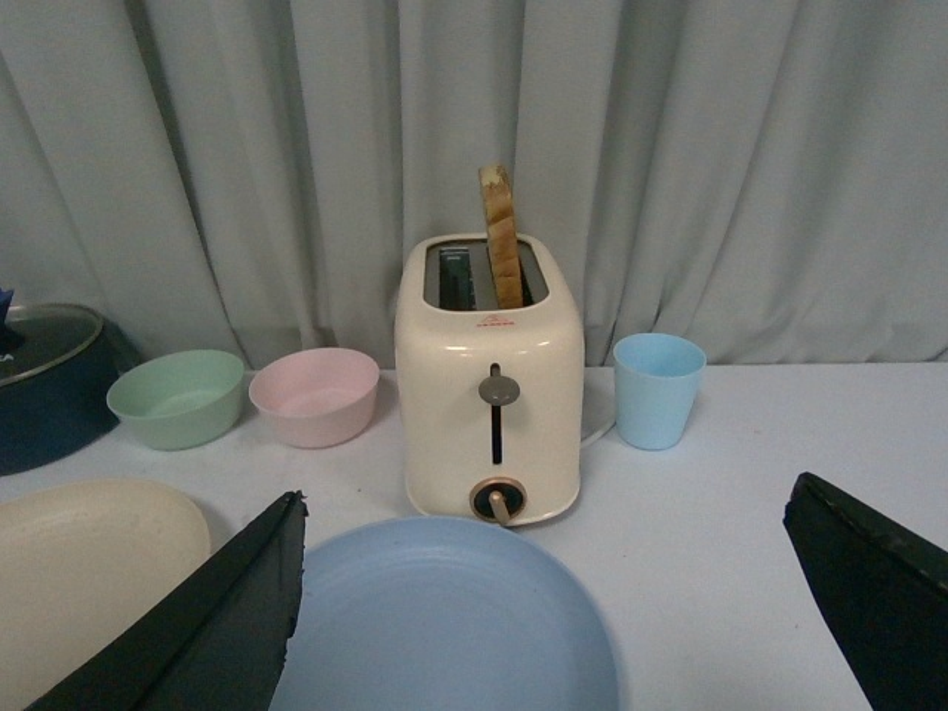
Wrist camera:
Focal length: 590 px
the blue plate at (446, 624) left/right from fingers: left 2.6 centimetres
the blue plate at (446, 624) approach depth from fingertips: 15.8 centimetres
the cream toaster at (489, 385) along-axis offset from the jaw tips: 22.4 centimetres
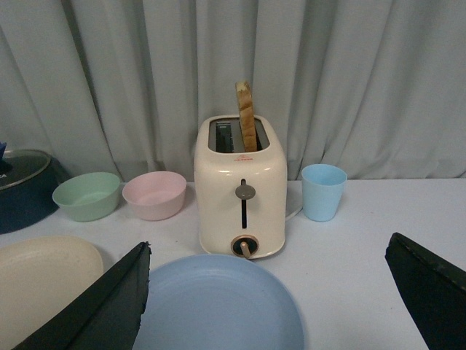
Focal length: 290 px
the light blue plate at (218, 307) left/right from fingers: left 2.8 centimetres
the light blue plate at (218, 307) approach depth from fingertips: 15.8 centimetres
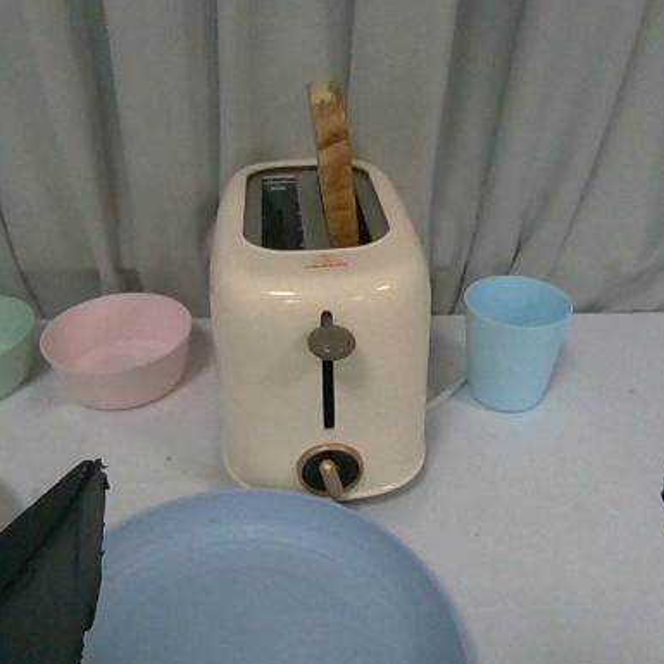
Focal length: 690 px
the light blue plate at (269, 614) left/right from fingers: left 2.6 centimetres
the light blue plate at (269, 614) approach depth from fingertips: 15.8 centimetres
